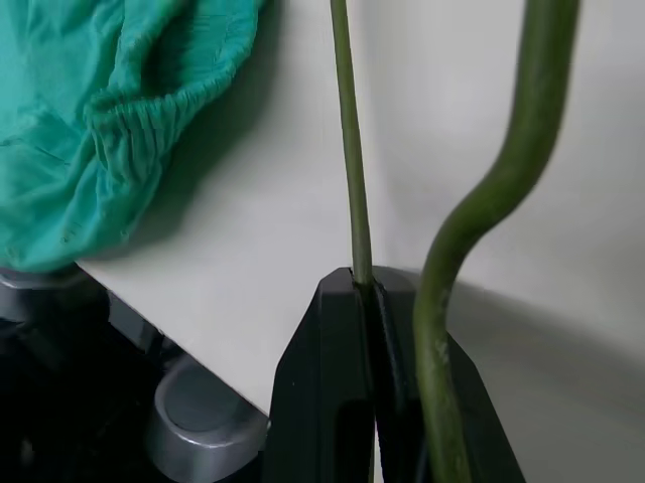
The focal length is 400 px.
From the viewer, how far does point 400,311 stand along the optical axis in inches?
2.75

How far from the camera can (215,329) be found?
0.13 m

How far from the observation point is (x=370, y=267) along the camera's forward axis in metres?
0.09

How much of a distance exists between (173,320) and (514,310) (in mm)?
109

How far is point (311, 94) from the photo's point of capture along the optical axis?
11.3cm

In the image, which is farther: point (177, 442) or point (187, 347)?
point (177, 442)

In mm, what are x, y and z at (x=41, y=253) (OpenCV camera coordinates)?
(-98, 4, 140)

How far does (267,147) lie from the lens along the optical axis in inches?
4.77

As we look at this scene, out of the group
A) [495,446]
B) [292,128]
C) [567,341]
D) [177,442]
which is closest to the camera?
[495,446]

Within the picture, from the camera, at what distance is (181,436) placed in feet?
0.92

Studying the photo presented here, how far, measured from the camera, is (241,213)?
127 millimetres

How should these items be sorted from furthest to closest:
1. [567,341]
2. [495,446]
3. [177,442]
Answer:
[177,442] → [567,341] → [495,446]

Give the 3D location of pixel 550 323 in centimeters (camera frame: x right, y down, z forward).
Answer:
(4.9, 1.7, 8.2)

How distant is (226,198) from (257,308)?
3.7 cm

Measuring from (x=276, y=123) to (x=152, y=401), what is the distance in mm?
288

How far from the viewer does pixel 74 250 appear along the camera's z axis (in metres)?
0.13

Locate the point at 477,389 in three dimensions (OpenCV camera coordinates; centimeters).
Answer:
(2.5, 2.3, 6.2)

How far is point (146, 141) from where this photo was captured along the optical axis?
11.1cm

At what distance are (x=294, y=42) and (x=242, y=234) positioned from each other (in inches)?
2.36

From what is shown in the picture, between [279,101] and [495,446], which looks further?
[279,101]

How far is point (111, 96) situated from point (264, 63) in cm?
4.5

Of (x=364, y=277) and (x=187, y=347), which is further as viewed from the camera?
(x=187, y=347)

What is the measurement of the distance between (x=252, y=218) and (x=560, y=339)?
0.09 meters
